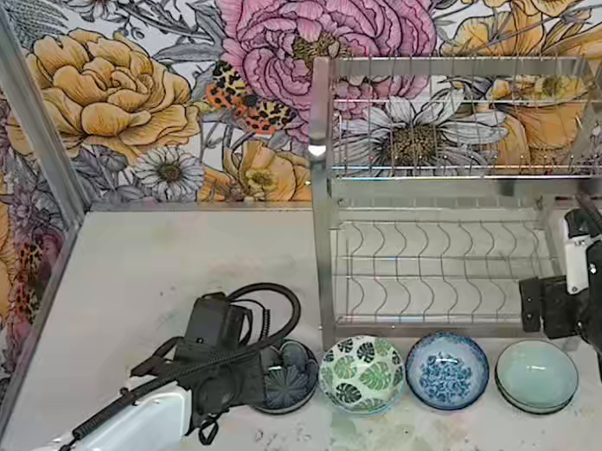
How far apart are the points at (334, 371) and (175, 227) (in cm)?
44.5
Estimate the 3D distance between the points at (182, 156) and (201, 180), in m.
0.061
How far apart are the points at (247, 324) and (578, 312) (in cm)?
37.1
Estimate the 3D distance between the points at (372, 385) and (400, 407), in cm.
5.6
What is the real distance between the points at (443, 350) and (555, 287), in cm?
27.0
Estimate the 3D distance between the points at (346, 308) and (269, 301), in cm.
27.3
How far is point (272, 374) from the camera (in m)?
0.965
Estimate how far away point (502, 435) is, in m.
0.949
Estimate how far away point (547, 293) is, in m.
0.740
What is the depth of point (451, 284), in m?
1.064
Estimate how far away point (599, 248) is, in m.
0.648
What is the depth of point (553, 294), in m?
0.741
